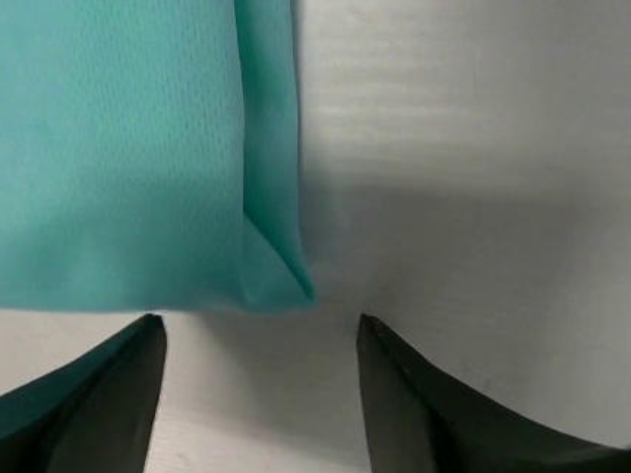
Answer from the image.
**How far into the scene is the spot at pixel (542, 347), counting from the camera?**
137 mm

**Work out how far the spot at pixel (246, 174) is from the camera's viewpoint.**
134 mm

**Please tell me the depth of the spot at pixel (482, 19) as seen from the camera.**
112 mm

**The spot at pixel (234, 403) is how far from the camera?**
174 mm

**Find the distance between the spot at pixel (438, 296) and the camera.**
139 mm

